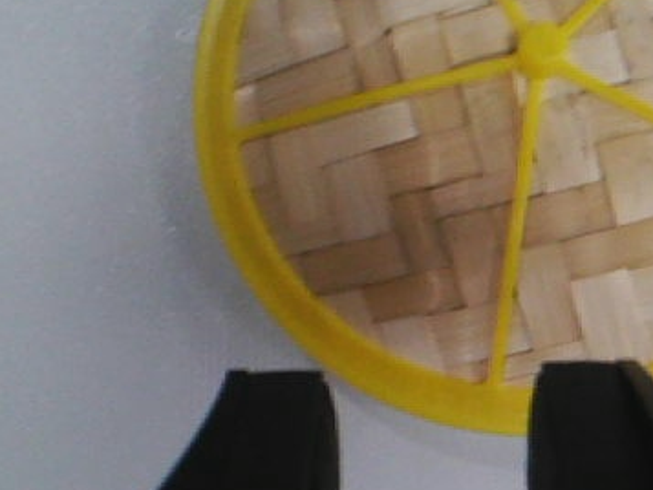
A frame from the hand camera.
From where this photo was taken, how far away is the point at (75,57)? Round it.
around 0.32 metres

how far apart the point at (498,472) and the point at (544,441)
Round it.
around 0.20 metres

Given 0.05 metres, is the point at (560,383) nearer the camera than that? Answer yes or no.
no

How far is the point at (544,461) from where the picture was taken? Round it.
around 0.10 metres

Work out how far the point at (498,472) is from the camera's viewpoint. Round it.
around 0.29 metres

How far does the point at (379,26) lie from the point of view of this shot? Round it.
around 0.28 metres

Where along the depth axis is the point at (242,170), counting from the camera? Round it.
around 0.29 metres

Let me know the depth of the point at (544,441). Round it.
around 0.10 metres

